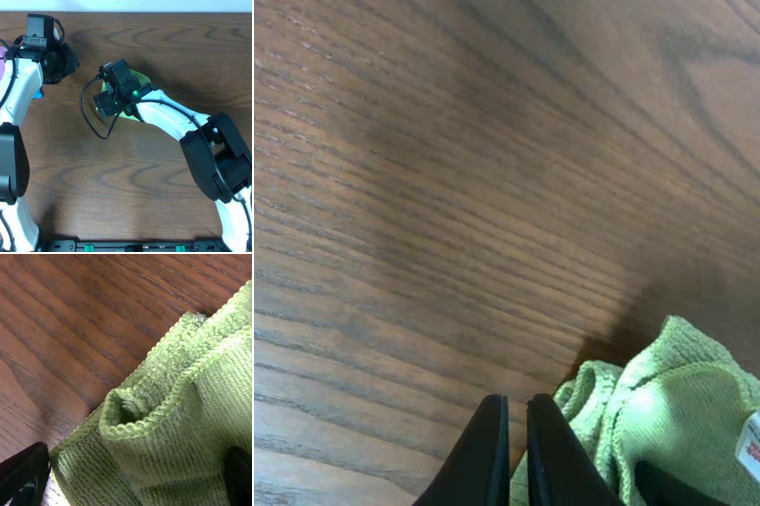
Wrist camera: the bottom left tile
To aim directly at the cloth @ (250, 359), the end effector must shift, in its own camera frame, up.
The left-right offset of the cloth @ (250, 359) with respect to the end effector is 4.5 cm to the right.
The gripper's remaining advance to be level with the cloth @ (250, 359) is 1.2 cm.
